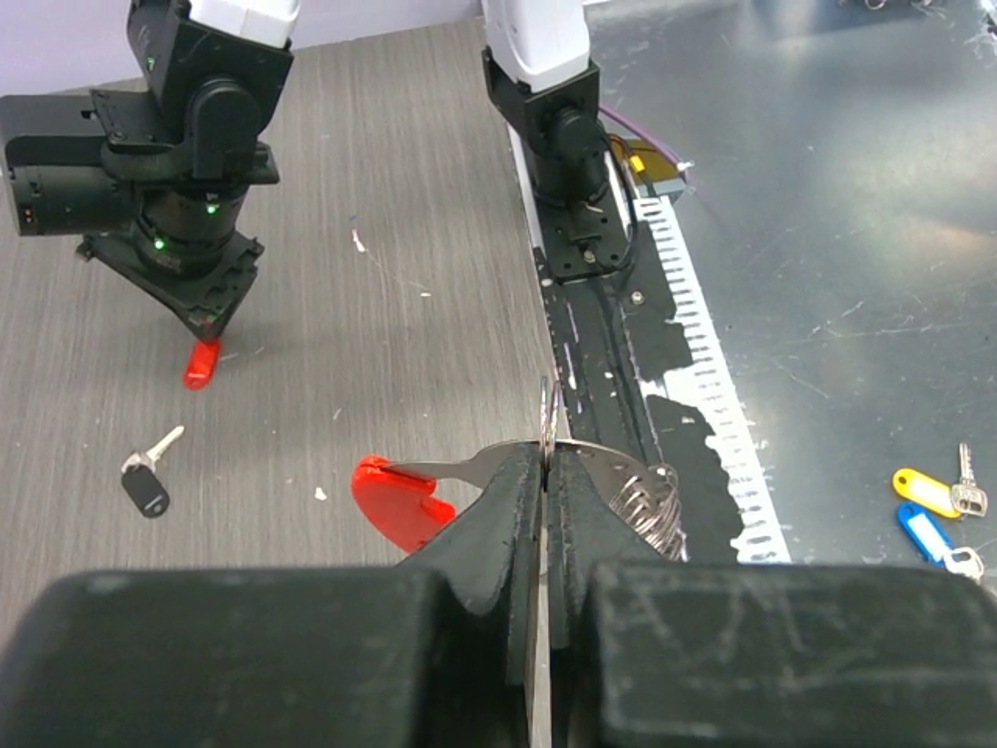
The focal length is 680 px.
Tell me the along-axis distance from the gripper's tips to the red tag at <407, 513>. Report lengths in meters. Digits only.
0.02
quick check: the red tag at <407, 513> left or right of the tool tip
left
